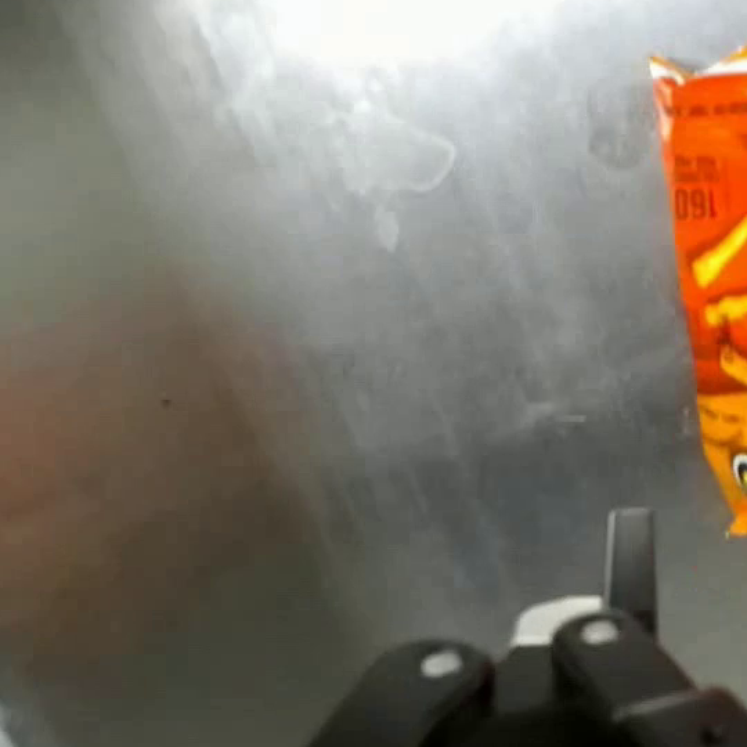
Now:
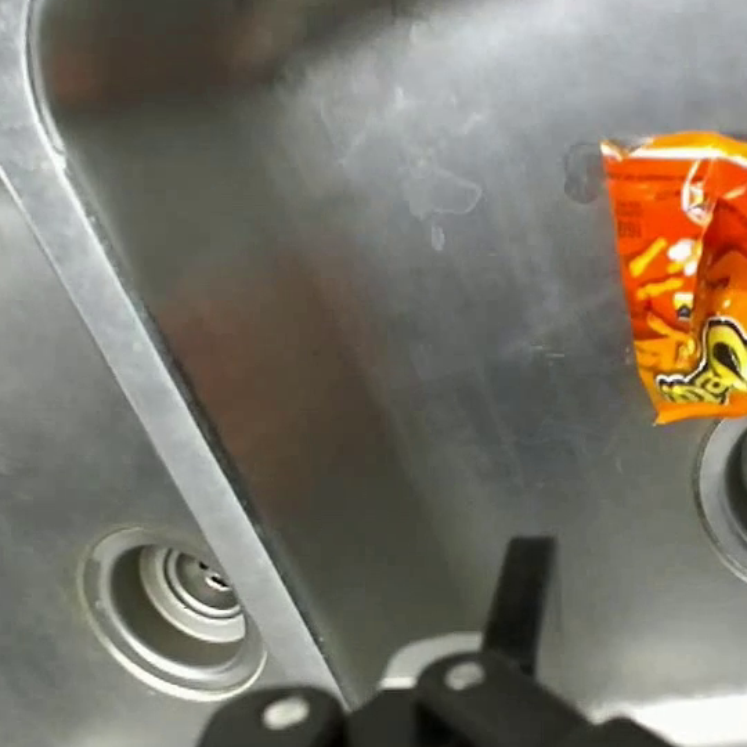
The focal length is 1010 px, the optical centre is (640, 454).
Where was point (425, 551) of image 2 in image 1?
hidden
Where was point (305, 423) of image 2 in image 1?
[136, 522]
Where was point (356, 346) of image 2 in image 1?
[258, 396]
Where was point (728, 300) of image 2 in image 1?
out of view
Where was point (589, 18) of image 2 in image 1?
out of view
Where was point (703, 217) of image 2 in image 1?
out of view
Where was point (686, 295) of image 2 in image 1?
out of view
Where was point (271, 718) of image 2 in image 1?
on the gripper
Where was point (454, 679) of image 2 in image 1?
on the gripper
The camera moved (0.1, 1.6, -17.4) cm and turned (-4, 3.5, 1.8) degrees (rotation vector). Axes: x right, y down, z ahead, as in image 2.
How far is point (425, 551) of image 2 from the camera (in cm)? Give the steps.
Match in image 1: hidden, so can't triangulate
Depth by eye: about 47.5 cm
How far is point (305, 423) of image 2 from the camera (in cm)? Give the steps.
Match in image 1: (136, 522)
Lens distortion: small
With the camera's turn undone = (136, 522) rotated by (4, -3.5, -1.8) degrees = (59, 470)
Shift in x = 59 - 305 = -246 px
Pixels from centre = 59 - 640 = -581 px
Depth = (focal length * move right - pixels from centre * move ahead) / shift = (1010 * 0.1 - (-581) * (-17.4)) / (-246) = (101 - 10109.4) / (-246) = -10008.4 / (-246) = 40.7 cm
